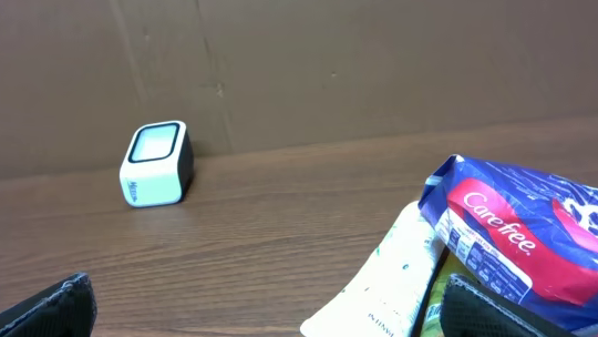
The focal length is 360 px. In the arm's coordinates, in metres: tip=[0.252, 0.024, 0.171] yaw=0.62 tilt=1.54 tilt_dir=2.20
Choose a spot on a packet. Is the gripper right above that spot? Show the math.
Packet: pixel (528, 225)
Where the gripper would land: below the picture
Error right in the picture ≈ 0.139 m
Error up in the picture ≈ 0.098 m
Picture right, in the arm's axes = (cos(yaw), sin(yaw)) = (cos(0.62), sin(0.62)) = (0.814, 0.581)
Picture up, in the arm's axes = (-sin(yaw), cos(yaw)) = (-0.581, 0.814)
Move = error right × picture right + error up × picture up = 0.139 × (0.814, 0.581) + 0.098 × (-0.581, 0.814) = (0.056, 0.161) m
Target = tip + move = (0.252, 0.024) + (0.056, 0.161) = (0.308, 0.185) m
Distance to move = √(0.056² + 0.161²) = 0.170 m
Lined up (within 0.02 m)? 0.170 ≥ 0.02, so no
